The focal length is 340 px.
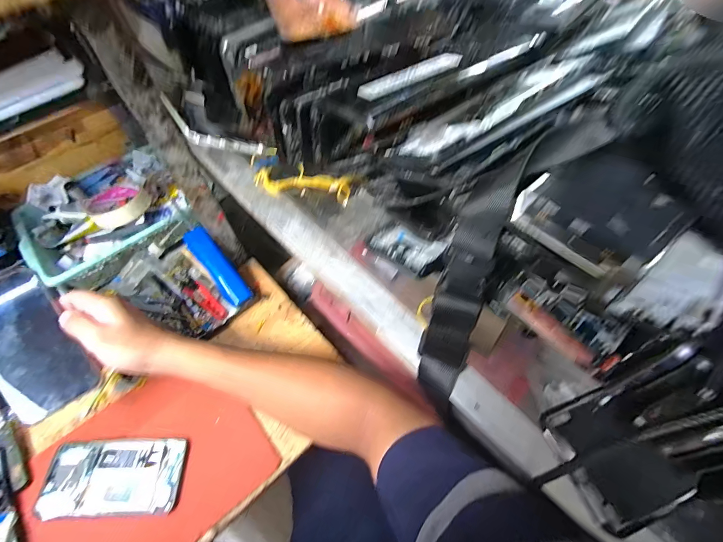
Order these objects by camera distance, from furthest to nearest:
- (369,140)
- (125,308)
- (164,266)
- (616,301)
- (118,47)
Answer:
(164,266), (125,308), (118,47), (369,140), (616,301)

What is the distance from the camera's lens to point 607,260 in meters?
0.17

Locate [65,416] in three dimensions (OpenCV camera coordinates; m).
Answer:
(-0.371, 0.183, 0.420)

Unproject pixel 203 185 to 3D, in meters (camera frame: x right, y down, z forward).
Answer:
(-0.201, -0.108, 0.430)

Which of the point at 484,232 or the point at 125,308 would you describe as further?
the point at 125,308

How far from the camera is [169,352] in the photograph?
358 mm

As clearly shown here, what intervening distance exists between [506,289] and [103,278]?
56.6 centimetres

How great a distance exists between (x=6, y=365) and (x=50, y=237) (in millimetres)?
267

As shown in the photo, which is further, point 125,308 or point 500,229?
point 125,308

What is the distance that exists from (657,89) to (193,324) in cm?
52.8

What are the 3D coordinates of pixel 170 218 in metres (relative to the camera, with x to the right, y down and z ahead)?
(-0.292, -0.080, 0.516)

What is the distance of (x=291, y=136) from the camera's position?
30.6 centimetres

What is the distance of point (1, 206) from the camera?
49.0cm

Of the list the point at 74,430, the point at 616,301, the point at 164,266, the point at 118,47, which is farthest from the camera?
the point at 164,266

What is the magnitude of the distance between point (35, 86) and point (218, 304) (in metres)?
0.34

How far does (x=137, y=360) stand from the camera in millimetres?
344

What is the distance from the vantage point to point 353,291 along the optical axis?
26.8 cm

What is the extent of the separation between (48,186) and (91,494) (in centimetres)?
45.4

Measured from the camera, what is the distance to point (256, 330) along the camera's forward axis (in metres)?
0.49

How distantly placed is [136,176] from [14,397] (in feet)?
1.29

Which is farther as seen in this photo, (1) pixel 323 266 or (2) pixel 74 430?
(2) pixel 74 430

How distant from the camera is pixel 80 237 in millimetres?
522

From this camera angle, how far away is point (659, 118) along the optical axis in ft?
0.55
